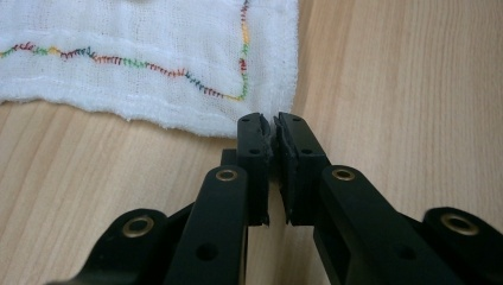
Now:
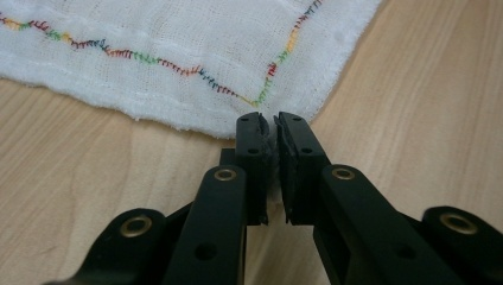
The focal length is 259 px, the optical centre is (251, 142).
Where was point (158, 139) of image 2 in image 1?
moved
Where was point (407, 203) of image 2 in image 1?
hidden
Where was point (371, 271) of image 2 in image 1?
on the gripper
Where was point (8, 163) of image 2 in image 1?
out of view
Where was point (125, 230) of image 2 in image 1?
on the gripper
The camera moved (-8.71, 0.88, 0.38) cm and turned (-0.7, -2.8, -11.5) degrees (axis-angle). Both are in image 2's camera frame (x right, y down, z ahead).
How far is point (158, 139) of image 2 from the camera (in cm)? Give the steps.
In image 1: it moved, so can't triangulate
Depth by eye ≈ 11.6 cm
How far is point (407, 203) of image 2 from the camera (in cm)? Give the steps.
In image 1: hidden, so can't triangulate
Depth by eye ≈ 10.3 cm
